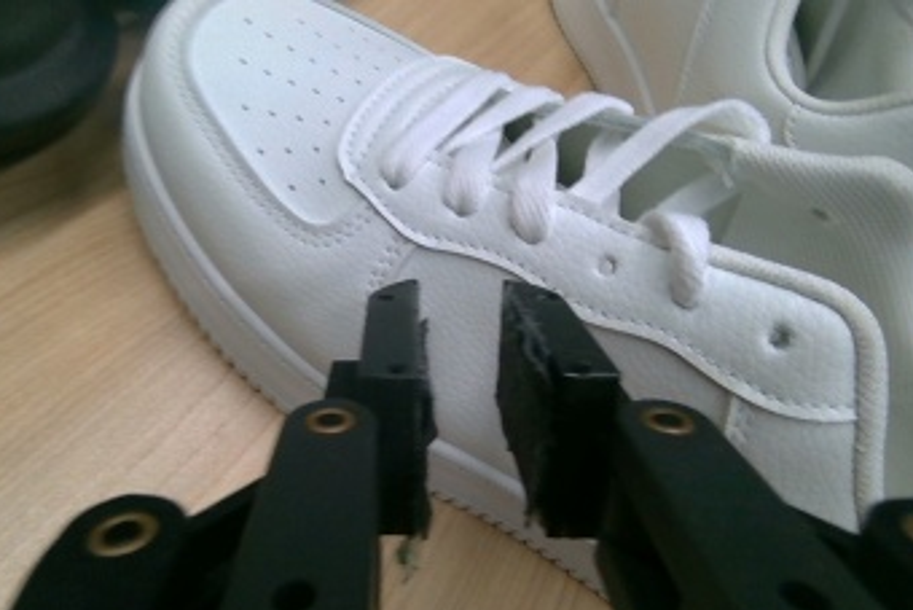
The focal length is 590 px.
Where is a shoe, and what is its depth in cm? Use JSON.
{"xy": [350, 165], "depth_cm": 13.6}
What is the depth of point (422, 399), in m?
0.083
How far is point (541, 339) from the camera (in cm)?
8.5
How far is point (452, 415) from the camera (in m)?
0.125
